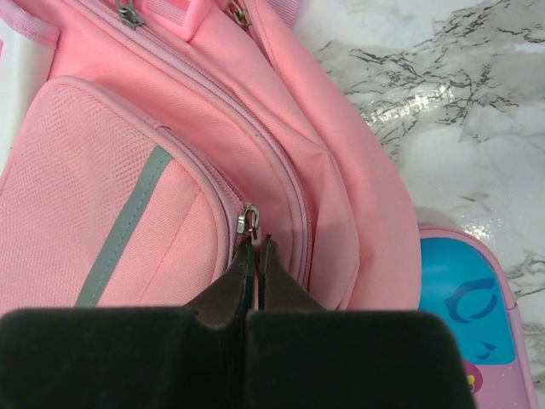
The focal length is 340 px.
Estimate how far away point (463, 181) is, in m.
0.20
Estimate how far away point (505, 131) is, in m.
0.19
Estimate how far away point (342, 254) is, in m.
0.15
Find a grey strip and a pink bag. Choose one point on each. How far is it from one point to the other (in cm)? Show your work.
Grey strip: at (131, 213), depth ≈ 15.2 cm
Pink bag: at (190, 115), depth ≈ 15.9 cm
Difference in the image plane ≈ 5.3 cm
Depth difference = 15.9 − 15.2 = 0.7 cm
Total distance = √(difference in the image plane² + depth difference²) = √(5.3² + 0.7²) = 5.3 cm
